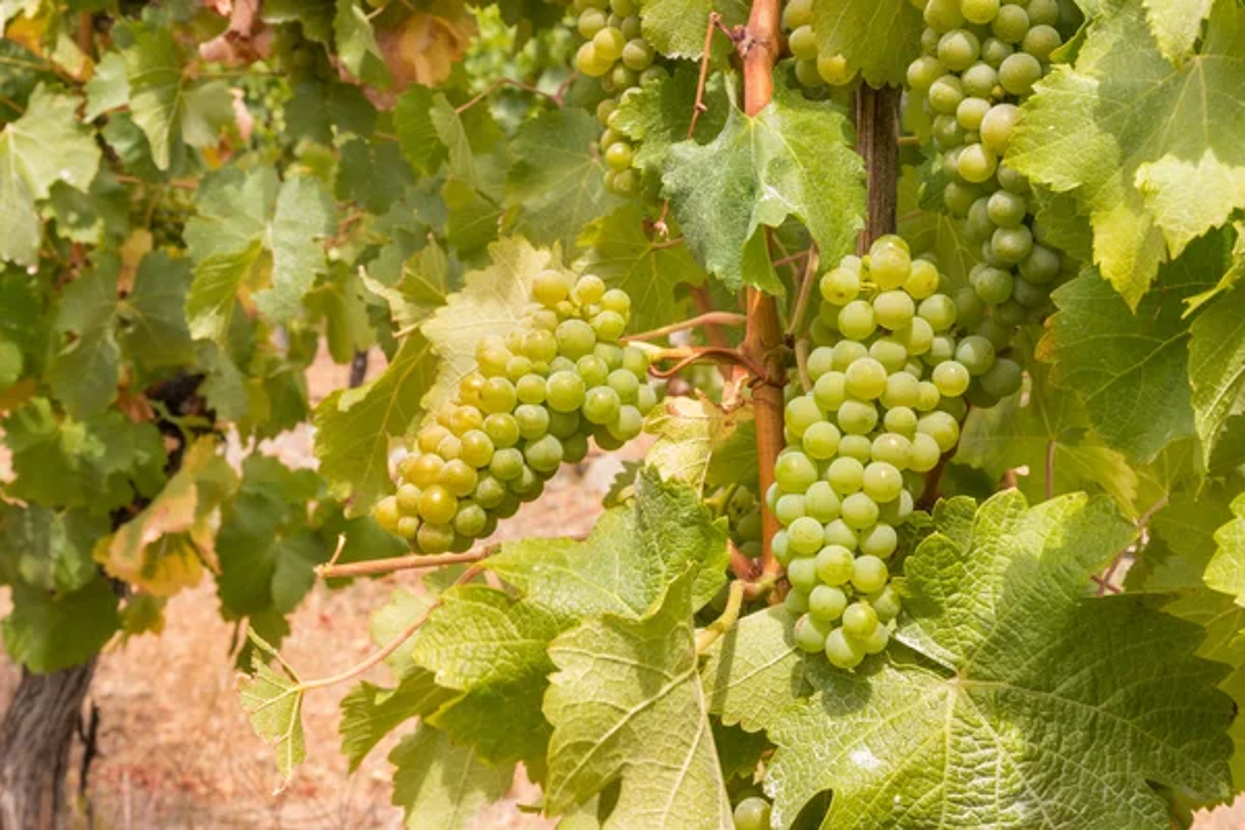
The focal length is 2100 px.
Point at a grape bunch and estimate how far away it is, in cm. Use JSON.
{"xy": [870, 440], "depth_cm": 77.2}
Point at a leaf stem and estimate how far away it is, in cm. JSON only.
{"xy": [723, 621], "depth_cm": 80.1}
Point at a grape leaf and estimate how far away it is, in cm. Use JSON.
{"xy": [623, 555], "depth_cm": 81.1}
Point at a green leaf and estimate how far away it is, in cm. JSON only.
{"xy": [635, 718], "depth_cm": 77.9}
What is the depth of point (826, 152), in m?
0.82
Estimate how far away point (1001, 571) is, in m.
0.77
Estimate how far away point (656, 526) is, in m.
0.80
